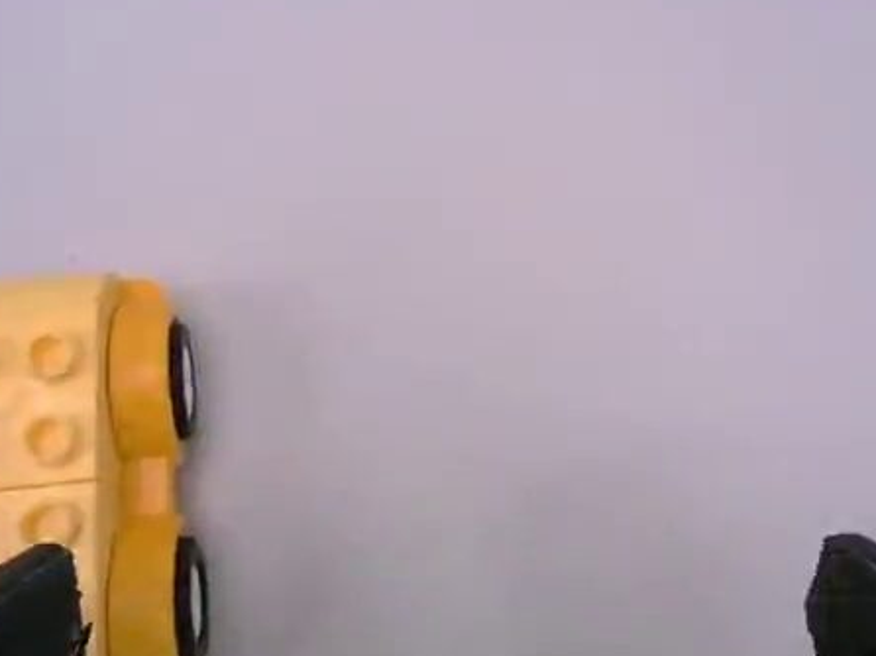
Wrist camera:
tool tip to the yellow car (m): 0.092
